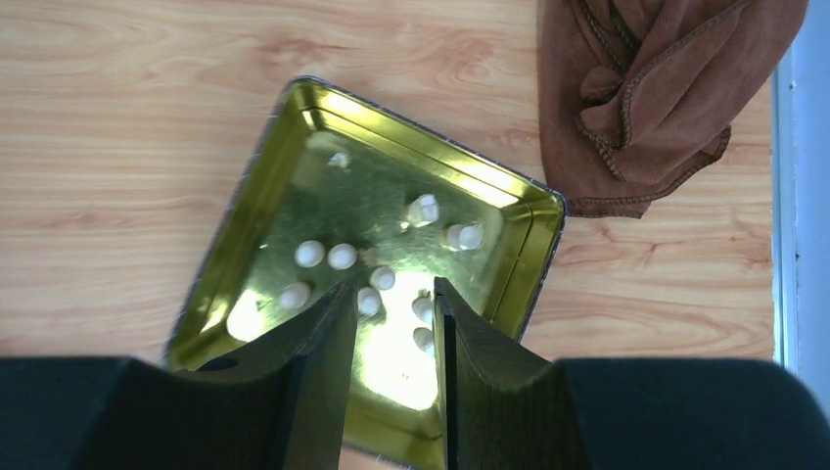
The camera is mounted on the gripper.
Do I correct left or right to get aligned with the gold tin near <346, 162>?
Left
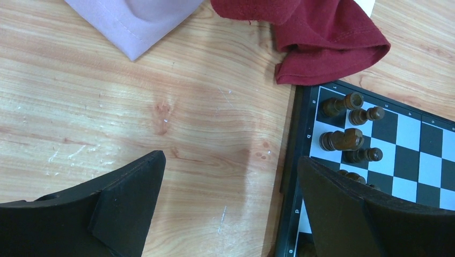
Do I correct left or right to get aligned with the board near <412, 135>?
Right
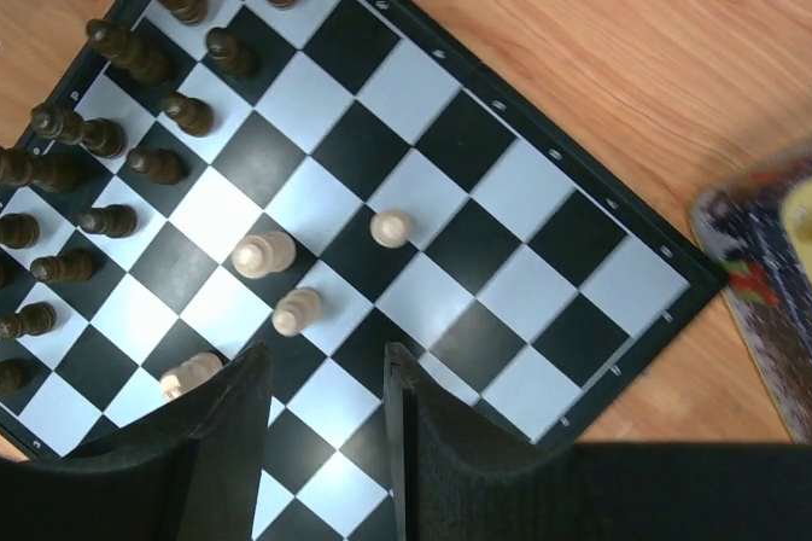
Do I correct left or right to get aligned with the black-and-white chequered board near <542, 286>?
Right
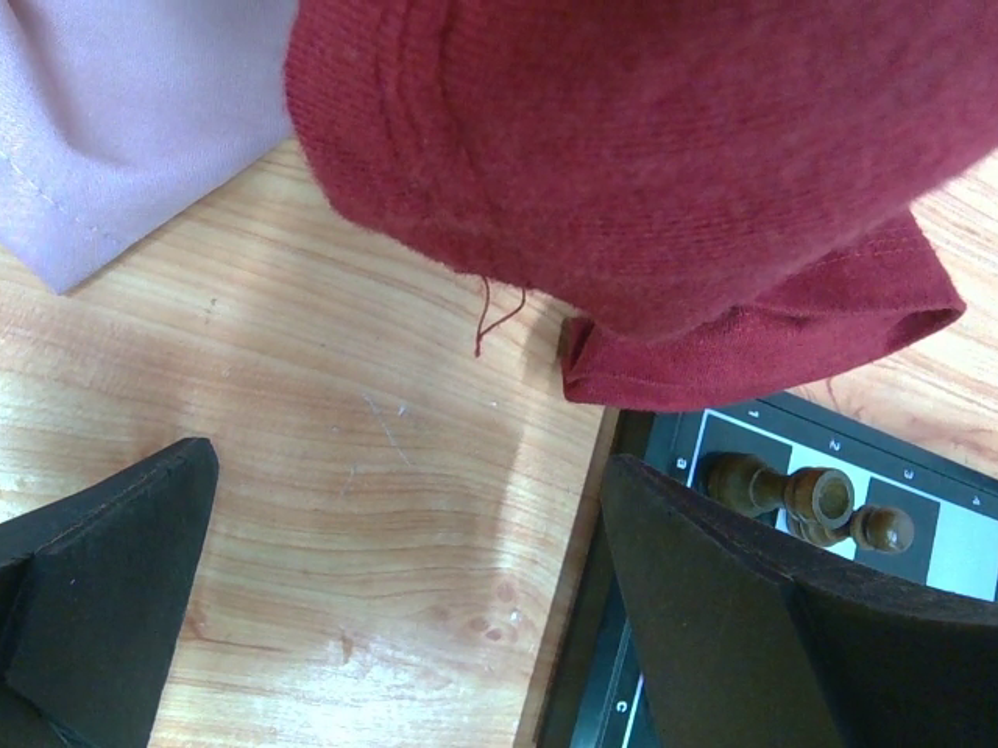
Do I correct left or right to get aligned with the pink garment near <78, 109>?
Left
